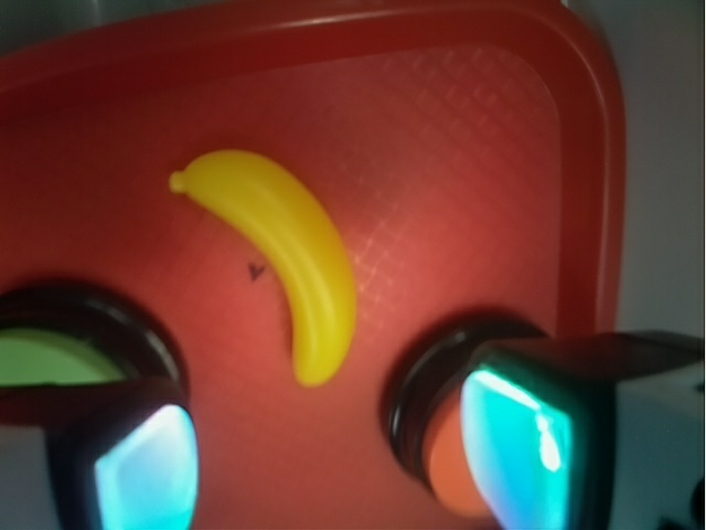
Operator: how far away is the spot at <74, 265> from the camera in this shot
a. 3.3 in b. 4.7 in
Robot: b. 4.7 in
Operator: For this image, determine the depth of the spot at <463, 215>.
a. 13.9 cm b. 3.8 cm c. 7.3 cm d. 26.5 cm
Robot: a. 13.9 cm
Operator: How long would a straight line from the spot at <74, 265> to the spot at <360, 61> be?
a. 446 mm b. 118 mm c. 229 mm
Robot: b. 118 mm
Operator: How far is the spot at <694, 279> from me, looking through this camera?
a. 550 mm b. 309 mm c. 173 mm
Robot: c. 173 mm
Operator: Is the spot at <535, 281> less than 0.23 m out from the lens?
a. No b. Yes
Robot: b. Yes
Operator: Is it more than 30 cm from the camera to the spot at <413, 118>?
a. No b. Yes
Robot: a. No
